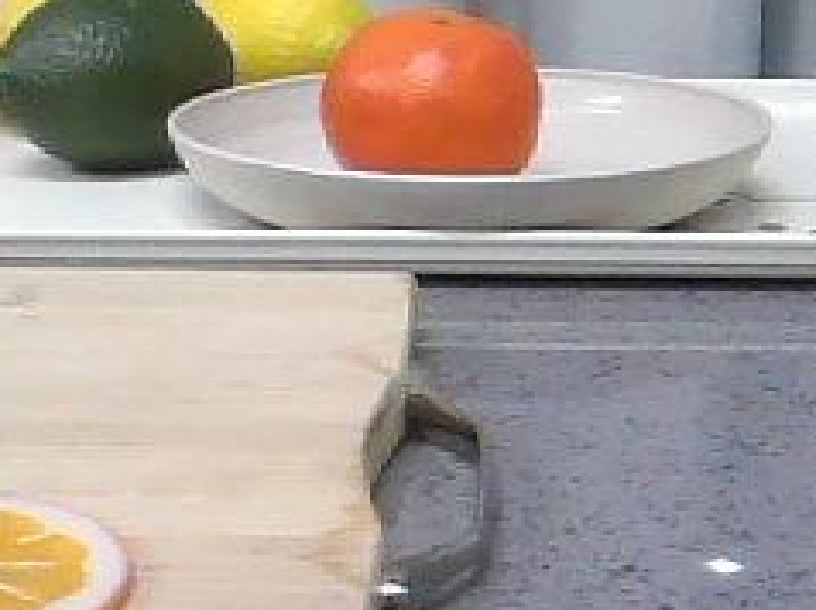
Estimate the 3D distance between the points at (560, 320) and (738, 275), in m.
0.052
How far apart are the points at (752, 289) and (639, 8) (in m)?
0.317
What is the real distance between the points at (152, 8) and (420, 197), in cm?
17.1
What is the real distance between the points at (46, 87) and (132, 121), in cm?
3.0
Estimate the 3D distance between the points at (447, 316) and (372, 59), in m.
0.094
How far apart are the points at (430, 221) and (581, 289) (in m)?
0.048
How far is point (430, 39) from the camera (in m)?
0.516
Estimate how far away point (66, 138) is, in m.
0.579
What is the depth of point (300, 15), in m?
0.641
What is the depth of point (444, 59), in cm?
51.4
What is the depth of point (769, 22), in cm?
78.7
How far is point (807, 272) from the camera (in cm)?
47.5
